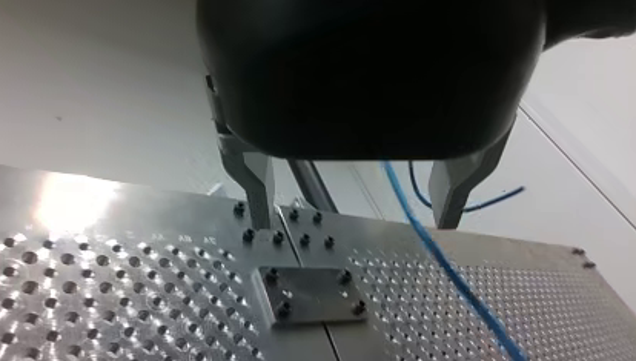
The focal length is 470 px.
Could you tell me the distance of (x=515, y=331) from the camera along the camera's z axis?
0.529m

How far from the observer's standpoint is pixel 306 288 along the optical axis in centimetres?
37.3

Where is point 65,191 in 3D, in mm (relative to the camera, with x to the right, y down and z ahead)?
(-169, 7, 314)

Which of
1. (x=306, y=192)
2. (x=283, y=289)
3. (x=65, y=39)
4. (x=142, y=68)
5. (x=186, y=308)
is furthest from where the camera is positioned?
(x=306, y=192)

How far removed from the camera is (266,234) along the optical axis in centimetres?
40.1

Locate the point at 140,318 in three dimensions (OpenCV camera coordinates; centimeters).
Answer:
(-10.8, 8.4, 28.4)

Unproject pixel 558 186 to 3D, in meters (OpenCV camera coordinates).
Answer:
(0.716, 0.019, 1.392)

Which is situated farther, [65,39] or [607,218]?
[607,218]

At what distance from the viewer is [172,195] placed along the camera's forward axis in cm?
36.9

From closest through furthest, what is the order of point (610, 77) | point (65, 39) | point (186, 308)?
point (186, 308), point (65, 39), point (610, 77)

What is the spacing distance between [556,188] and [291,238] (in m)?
1.225

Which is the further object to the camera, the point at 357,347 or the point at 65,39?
the point at 65,39

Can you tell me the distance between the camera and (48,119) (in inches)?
14.60

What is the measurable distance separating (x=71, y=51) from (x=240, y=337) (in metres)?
0.325

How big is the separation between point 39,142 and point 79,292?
0.140m

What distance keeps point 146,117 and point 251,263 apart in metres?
0.189

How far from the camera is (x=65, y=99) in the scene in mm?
400

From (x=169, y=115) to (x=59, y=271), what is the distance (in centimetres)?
23.7

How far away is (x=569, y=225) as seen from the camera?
4.437 feet

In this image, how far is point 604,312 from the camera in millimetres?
732

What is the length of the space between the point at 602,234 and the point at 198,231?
127.5 centimetres

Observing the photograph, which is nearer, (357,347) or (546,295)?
(357,347)

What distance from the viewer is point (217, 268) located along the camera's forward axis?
13.46 inches
